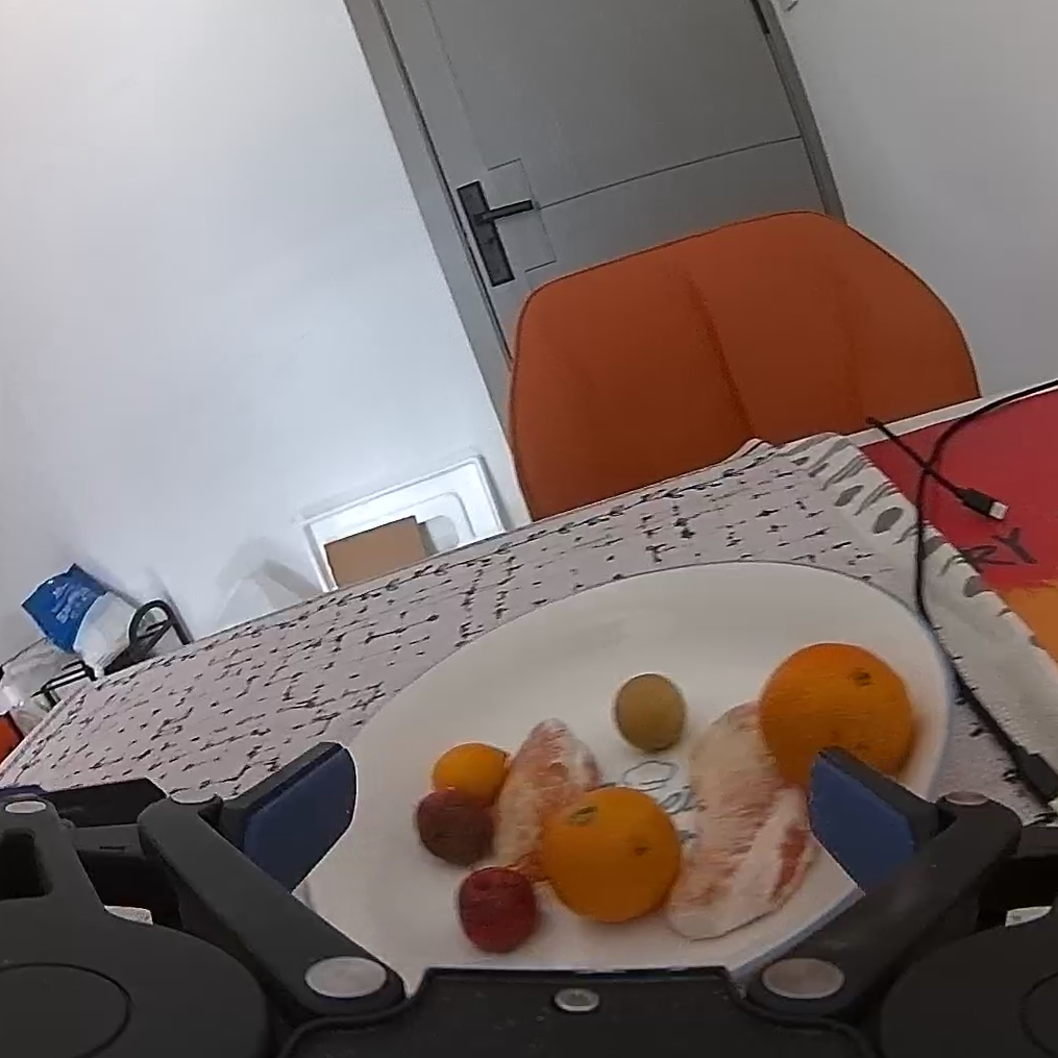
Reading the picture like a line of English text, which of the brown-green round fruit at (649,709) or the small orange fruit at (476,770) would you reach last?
the brown-green round fruit
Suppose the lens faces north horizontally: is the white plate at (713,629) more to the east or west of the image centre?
east
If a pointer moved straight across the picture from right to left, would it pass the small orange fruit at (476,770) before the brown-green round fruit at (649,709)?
no
